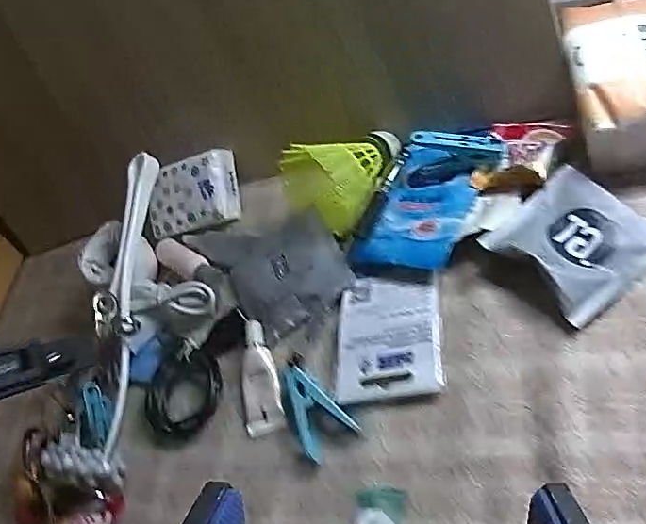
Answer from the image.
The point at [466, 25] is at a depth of 32 cm.
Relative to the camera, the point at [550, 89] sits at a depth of 33 cm.
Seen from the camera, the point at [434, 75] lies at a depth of 35 cm.
